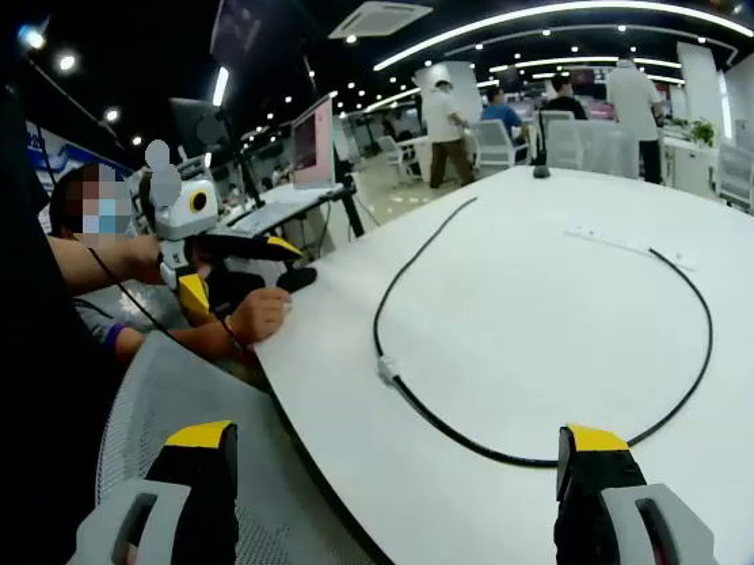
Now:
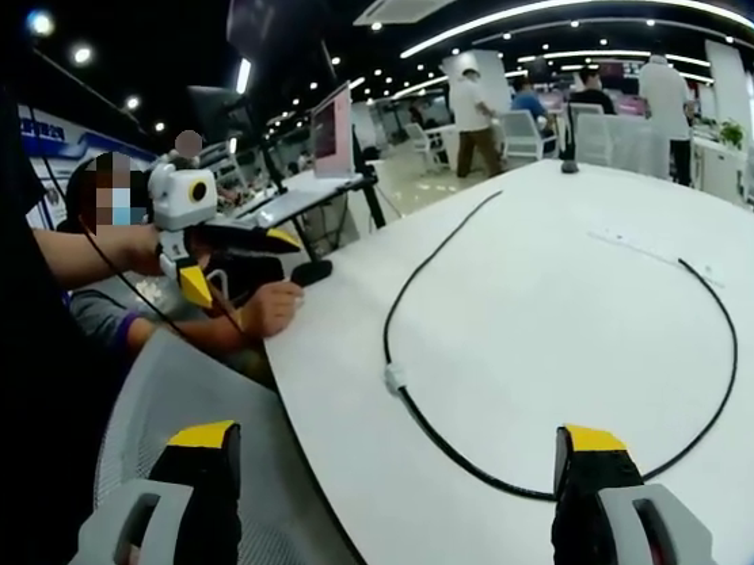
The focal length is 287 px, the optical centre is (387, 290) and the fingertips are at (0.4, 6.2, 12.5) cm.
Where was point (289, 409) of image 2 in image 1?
[286, 409]
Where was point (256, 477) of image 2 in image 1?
[252, 478]
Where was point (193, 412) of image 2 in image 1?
[189, 413]
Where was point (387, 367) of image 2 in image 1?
[379, 360]
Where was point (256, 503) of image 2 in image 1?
[253, 503]
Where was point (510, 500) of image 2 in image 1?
[509, 473]
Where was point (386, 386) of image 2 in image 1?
[381, 377]
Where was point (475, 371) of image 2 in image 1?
[465, 359]
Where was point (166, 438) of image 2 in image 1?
[163, 438]
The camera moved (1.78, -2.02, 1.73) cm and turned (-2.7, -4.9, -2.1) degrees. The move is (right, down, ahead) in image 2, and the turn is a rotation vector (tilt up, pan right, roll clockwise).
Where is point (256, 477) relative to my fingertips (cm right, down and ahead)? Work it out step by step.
In image 1: (252, 478)
Lens distortion: too large to triangulate
Estimated depth ≈ 22.9 cm
Right of the camera ≈ -13.6 cm
Down from the camera ≈ 19.4 cm
From the fingertips = (right, down, depth) - fingertips = (-13.6, 19.4, 22.9) - (0.4, 6.2, 12.5) = (-14.0, 13.2, 10.4) cm
If I closed now, would that point be between the fingertips? no
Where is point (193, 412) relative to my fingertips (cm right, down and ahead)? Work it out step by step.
In image 1: (189, 413)
Lens distortion: too large to triangulate
Estimated depth ≈ 23.8 cm
Right of the camera ≈ -21.0 cm
Down from the camera ≈ 13.2 cm
From the fingertips = (right, down, depth) - fingertips = (-21.0, 13.2, 23.8) - (0.4, 6.2, 12.5) = (-21.4, 7.0, 11.3) cm
If I closed now, would that point be between the fingertips? no
